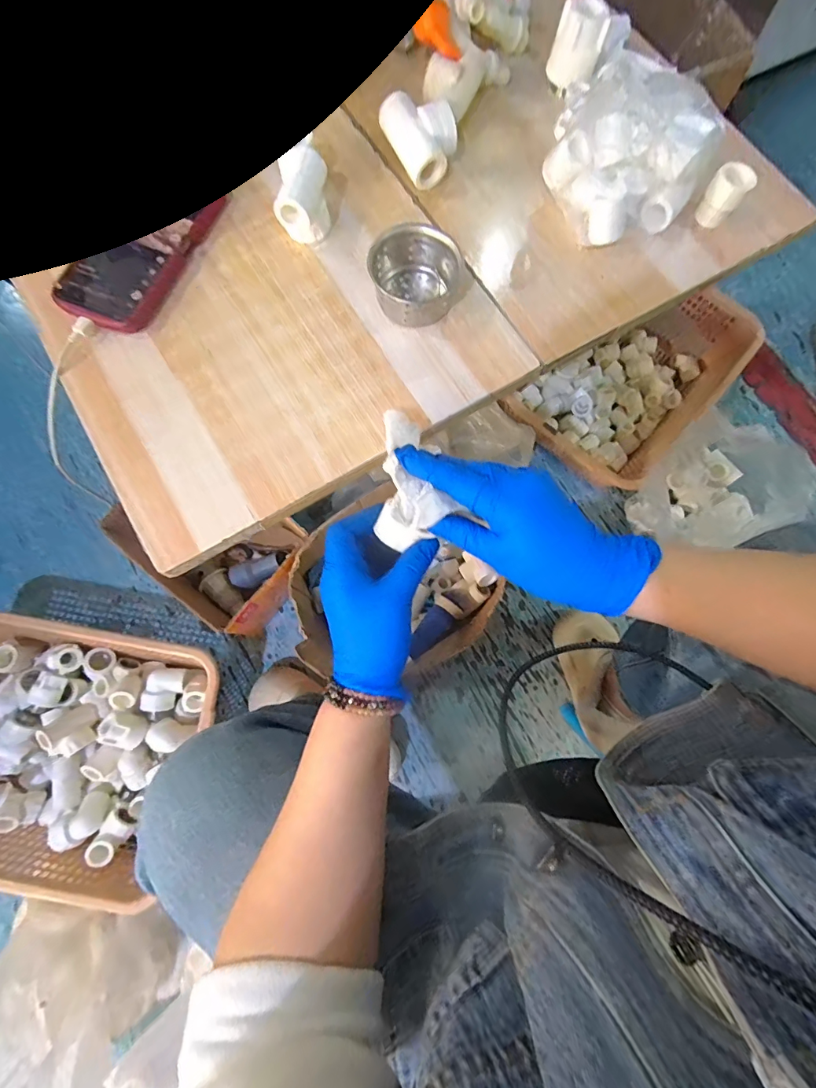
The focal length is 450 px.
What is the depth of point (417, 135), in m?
0.387
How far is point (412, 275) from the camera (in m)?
0.353
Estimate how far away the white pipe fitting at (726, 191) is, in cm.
41.0
